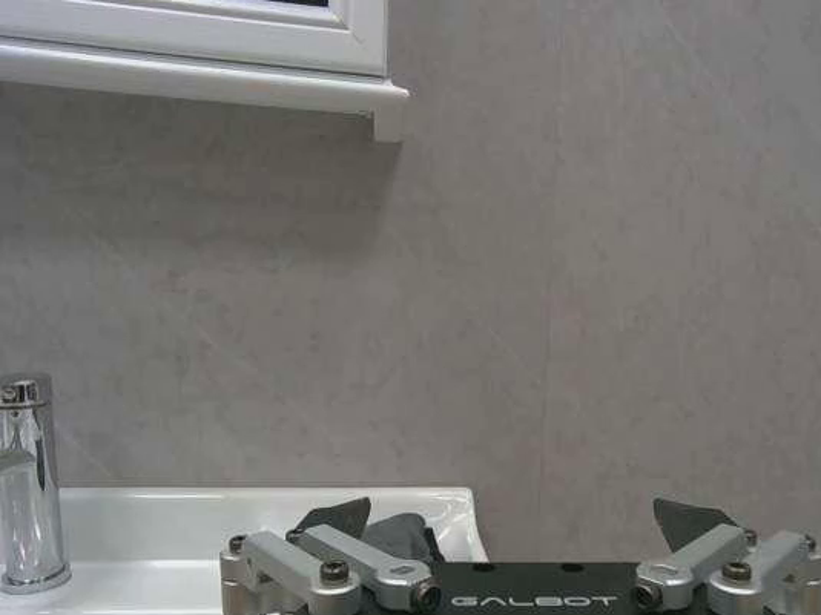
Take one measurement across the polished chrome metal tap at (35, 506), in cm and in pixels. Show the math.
Real size: about 19.3 cm
Opposite edges: (35, 374), (35, 591)
Size in the image = 591 - 374 = 217 px
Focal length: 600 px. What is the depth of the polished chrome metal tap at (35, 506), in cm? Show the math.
Depth = focal length * real size / size in the image = 600 * 19.3 / 217 = 53.4 cm
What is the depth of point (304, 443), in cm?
62.8
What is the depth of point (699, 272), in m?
0.67
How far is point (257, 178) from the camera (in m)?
0.59
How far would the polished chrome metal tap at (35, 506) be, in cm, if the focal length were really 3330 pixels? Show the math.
Depth = focal length * real size / size in the image = 3330 * 19.3 / 217 = 296.2 cm
